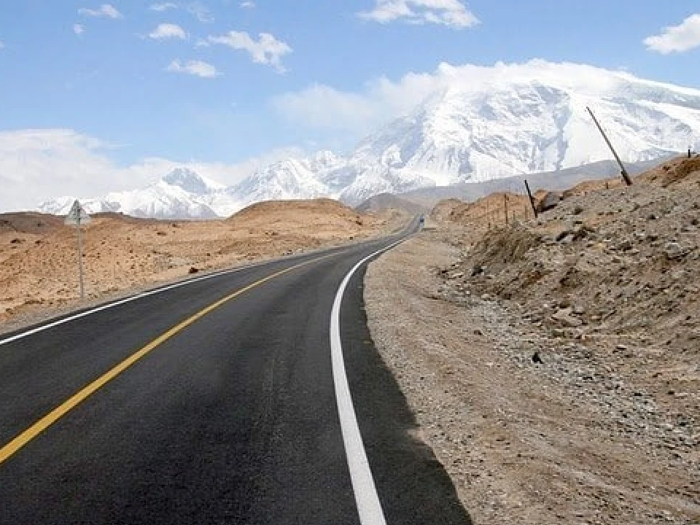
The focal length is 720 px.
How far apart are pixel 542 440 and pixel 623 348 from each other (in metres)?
4.75

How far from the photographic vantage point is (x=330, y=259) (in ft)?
103

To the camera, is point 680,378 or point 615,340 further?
point 615,340

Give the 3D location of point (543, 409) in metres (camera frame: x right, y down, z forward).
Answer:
(2.11, 1.60, 7.73)

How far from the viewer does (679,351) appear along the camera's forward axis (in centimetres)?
979

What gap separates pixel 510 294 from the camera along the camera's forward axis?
1686 centimetres

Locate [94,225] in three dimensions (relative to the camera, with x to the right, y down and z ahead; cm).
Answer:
(-2529, -365, 7210)

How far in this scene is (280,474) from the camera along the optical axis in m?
5.52

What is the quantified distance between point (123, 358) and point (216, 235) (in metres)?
49.2

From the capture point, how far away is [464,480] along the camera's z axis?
5415 mm

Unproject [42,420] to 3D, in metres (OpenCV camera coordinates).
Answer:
(-2.96, 1.53, 7.05)

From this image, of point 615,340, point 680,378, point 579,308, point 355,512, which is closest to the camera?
point 355,512

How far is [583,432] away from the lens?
22.7ft

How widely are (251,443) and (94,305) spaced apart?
12522 millimetres

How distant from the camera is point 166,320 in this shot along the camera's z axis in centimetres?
1385

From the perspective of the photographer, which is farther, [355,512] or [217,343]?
[217,343]

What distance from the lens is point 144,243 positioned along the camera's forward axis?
5000 cm

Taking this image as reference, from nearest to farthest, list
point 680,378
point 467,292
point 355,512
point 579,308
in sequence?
point 355,512 < point 680,378 < point 579,308 < point 467,292

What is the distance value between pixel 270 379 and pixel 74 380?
2.34m

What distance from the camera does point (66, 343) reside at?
11.5 m

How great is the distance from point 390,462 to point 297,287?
554 inches

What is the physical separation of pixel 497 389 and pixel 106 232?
175 ft

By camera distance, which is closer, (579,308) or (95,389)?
(95,389)
